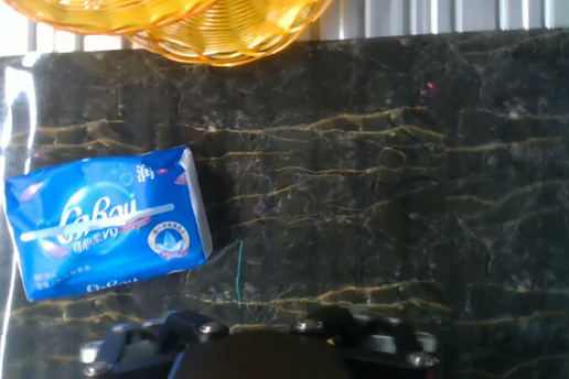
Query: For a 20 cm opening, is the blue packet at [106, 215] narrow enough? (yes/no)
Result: yes
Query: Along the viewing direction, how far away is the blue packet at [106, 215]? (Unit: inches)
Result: Maybe 14.8 in.
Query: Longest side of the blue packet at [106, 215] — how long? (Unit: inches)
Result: close to 5.6 in
